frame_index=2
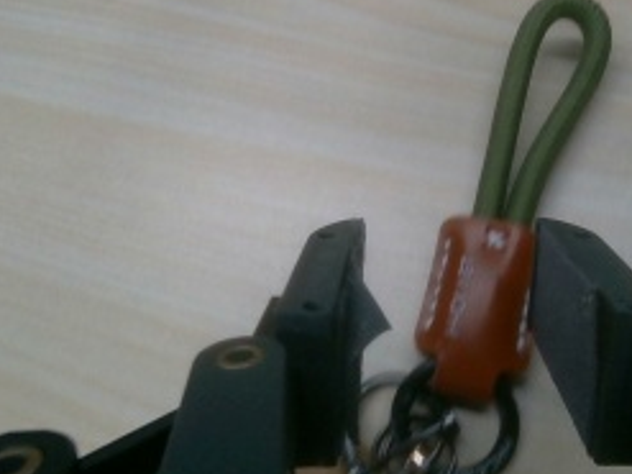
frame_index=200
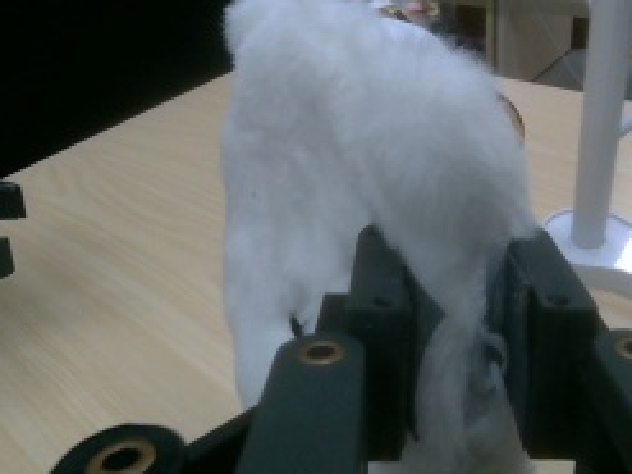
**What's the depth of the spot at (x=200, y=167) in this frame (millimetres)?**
503 millimeters

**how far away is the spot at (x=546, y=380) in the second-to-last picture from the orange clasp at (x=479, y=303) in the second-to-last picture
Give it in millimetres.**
25 millimeters

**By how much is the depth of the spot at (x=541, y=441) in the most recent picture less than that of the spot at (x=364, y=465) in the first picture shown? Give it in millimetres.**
51 millimeters

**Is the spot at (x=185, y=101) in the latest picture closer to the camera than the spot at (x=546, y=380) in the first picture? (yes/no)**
No

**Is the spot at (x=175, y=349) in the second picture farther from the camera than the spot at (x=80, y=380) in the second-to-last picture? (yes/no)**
Yes

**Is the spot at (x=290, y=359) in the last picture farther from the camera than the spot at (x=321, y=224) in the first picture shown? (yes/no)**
No

